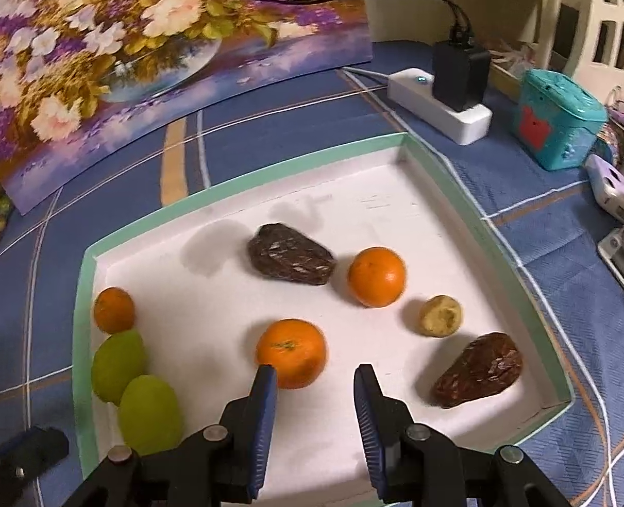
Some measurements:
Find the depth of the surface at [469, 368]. ~5.6 inches
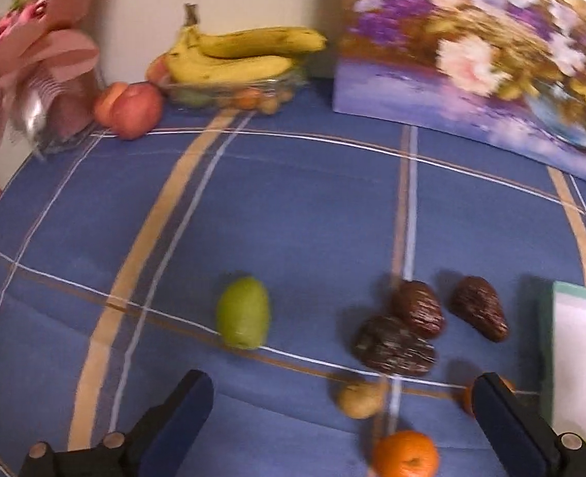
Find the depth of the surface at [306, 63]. ~14.4 inches
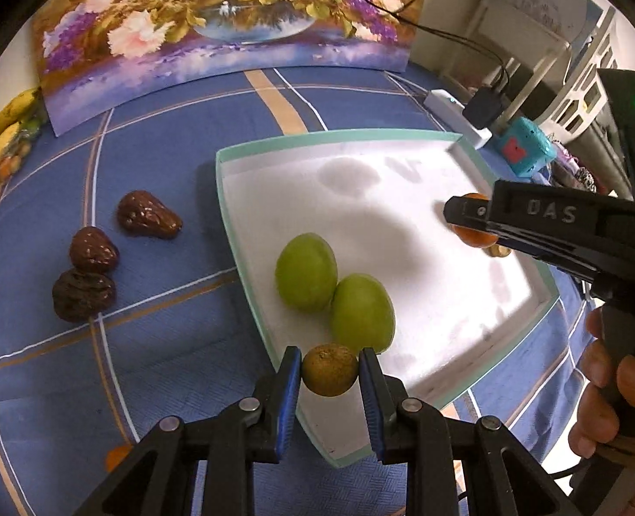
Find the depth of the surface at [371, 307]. ~5.8 inches
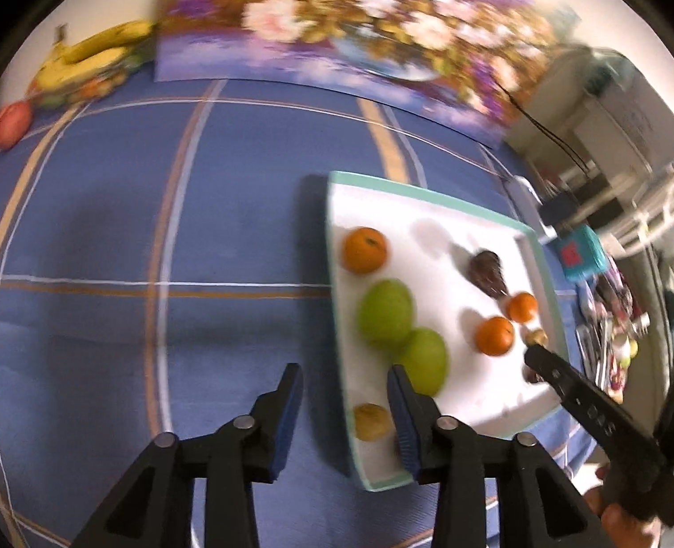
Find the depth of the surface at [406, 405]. ~3.2 inches
